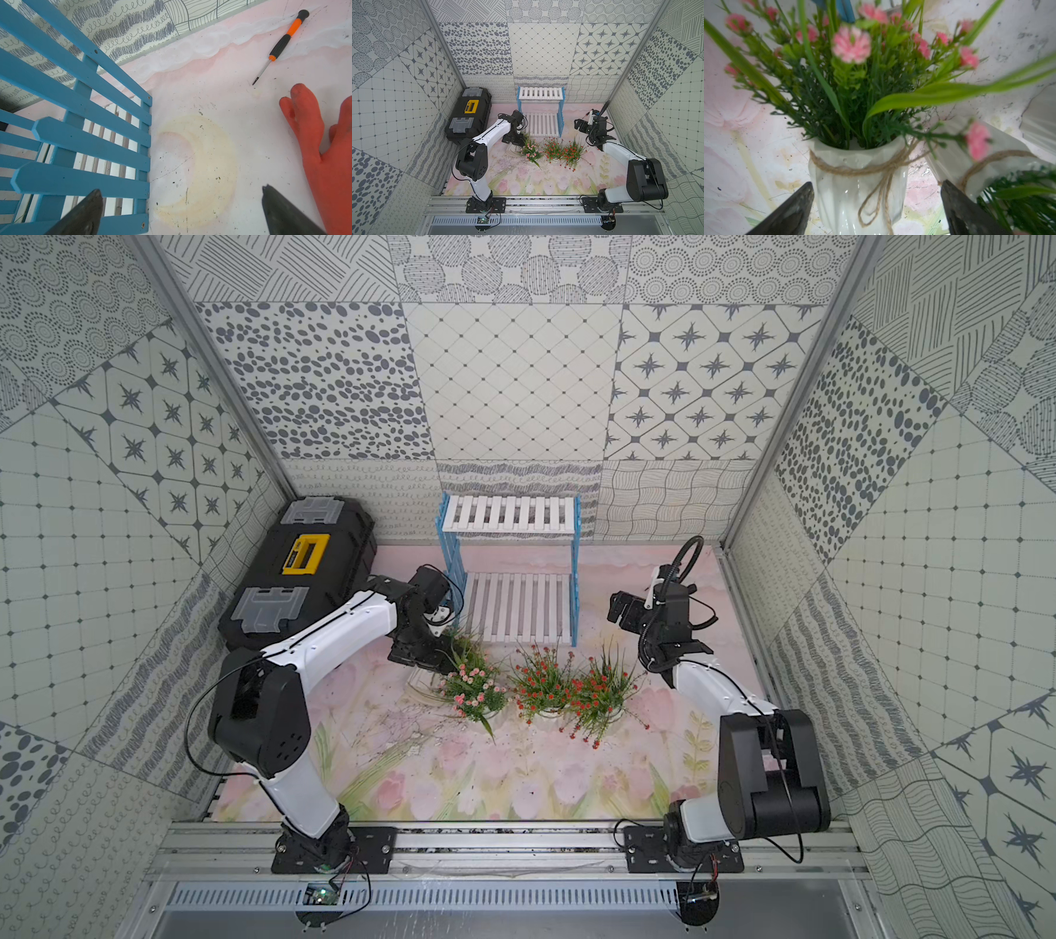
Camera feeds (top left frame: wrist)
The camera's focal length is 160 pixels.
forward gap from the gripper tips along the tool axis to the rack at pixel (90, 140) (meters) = 0.08
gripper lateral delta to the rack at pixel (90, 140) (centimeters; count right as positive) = -10
